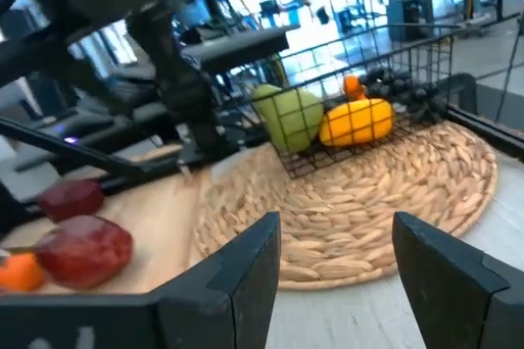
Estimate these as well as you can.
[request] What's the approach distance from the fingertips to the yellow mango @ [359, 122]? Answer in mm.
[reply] It's 329 mm.
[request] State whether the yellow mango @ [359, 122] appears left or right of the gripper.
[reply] I'm going with right.
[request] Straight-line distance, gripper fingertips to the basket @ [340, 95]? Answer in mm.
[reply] The fingertips are 427 mm from the basket @ [340, 95].
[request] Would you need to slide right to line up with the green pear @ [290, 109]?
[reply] no
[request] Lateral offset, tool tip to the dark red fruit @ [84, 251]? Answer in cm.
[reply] 23.8 cm to the left to line up with the dark red fruit @ [84, 251].
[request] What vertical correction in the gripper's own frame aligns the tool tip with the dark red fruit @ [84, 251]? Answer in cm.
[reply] In the gripper's own frame, the vertical correction needed to align with the dark red fruit @ [84, 251] is 14.0 cm down.
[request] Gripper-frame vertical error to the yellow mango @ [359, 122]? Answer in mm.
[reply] The up/down offset of the yellow mango @ [359, 122] from the tool axis, in the gripper frame, is 42 mm down.
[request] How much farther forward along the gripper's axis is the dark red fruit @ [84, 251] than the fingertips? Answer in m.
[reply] Something like 0.183 m.
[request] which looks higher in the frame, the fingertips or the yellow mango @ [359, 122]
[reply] The yellow mango @ [359, 122] is higher in the frame.
